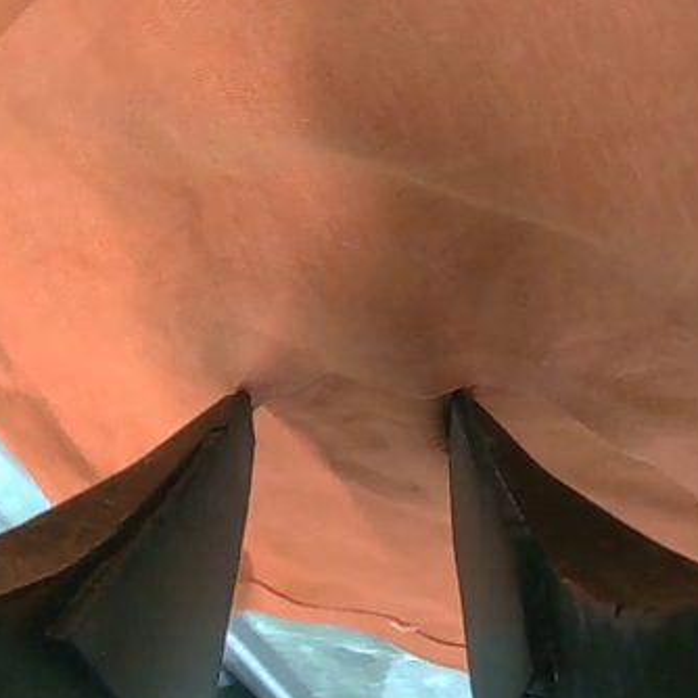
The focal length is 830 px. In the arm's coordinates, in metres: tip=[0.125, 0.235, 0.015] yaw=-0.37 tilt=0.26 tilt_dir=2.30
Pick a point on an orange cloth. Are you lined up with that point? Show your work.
Orange cloth: pixel (423, 88)
Going straight down, the gripper lands at: (351, 399)
Offset right in the picture ≈ 0.011 m
Offset up in the picture ≈ 0.063 m
Picture right, in the arm's axes = (cos(yaw), sin(yaw)) = (cos(-0.37), sin(-0.37)) = (0.932, -0.362)
Picture up, in the arm's axes = (-sin(yaw), cos(yaw)) = (0.362, 0.932)
Move = offset right × picture right + offset up × picture up = 0.011 × (0.932, -0.362) + 0.063 × (0.362, 0.932) = (0.033, 0.055) m
New position = tip + move = (0.125, 0.235) + (0.033, 0.055) = (0.158, 0.290) m
Length of the move = √(0.033² + 0.055²) = 0.064 m
Lined up (within 0.02 m)? 0.064 ≥ 0.02, so no
